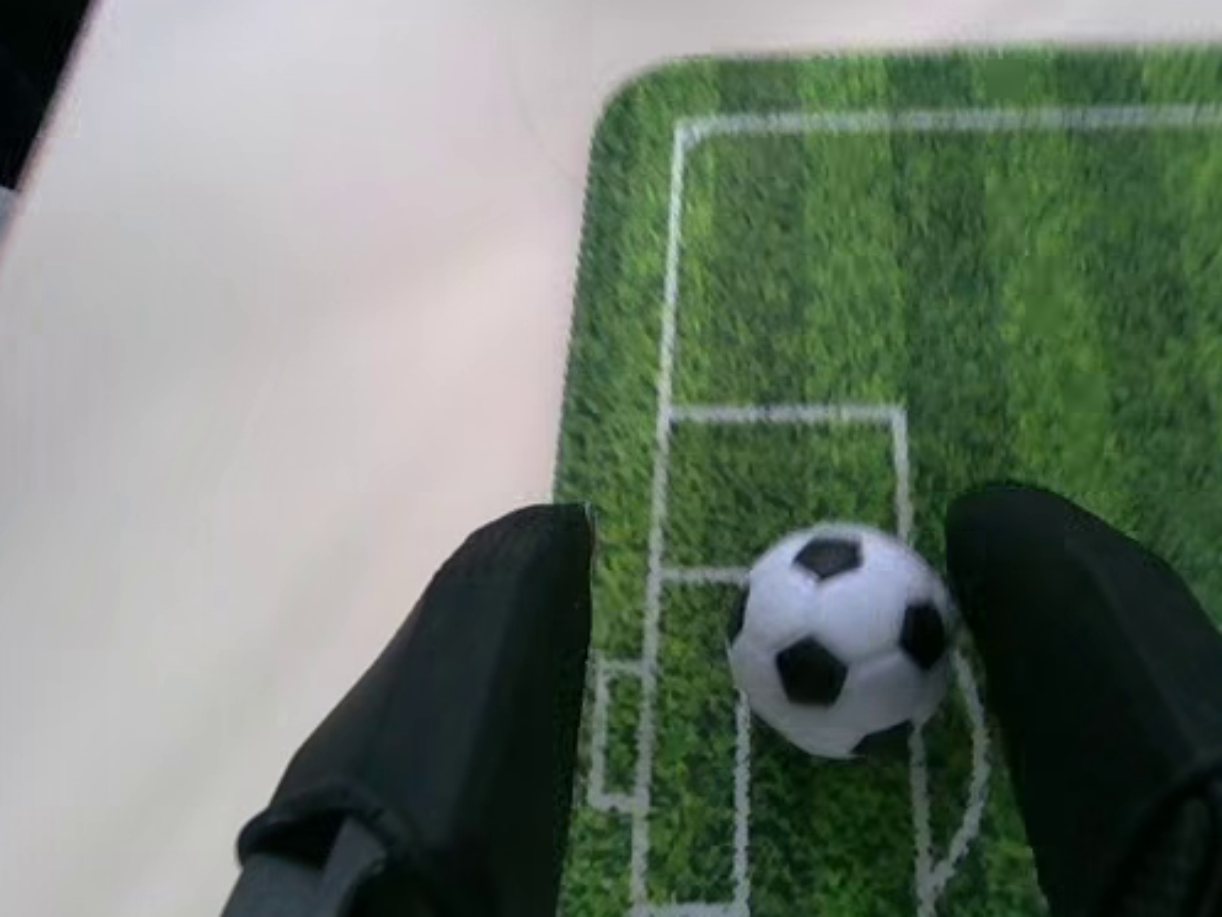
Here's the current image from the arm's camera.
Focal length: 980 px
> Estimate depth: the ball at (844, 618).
9.4 centimetres.
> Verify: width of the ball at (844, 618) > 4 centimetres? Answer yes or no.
No.
